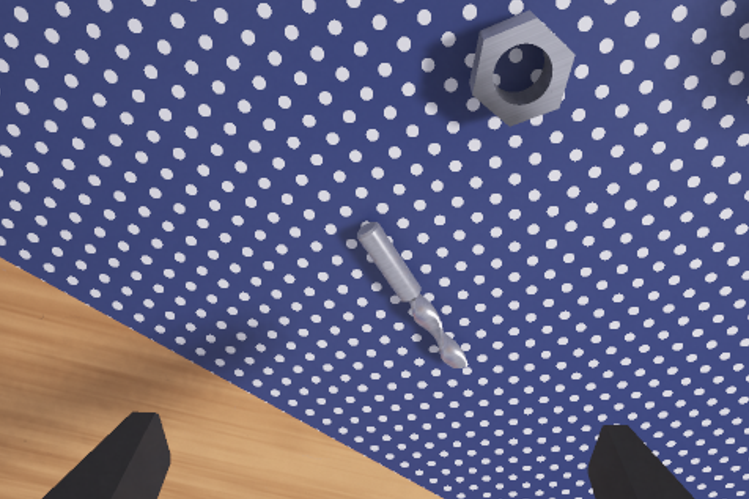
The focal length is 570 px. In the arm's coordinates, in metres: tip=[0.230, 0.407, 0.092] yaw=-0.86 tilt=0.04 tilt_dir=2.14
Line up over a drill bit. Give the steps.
Drill bit: pixel (409, 290)
Where the gripper would land: (395, 257)
Offset right in the picture ≈ 0.005 m
Offset up in the picture ≈ -0.012 m
Picture right, in the arm's axes = (cos(yaw), sin(yaw)) = (cos(-0.86), sin(-0.86)) = (0.652, -0.758)
Picture up, in the arm's axes = (-sin(yaw), cos(yaw)) = (0.758, 0.652)
Move = offset right × picture right + offset up × picture up = 0.005 × (0.652, -0.758) + (-0.012) × (0.758, 0.652) = (-0.006, -0.012) m
New position = tip + move = (0.230, 0.407) + (-0.006, -0.012) = (0.224, 0.395) m
Distance to move = √((-0.006)² + (-0.012)²) = 0.013 m
Already lined up (within 0.02 m)? 0.013 < 0.02, so yes
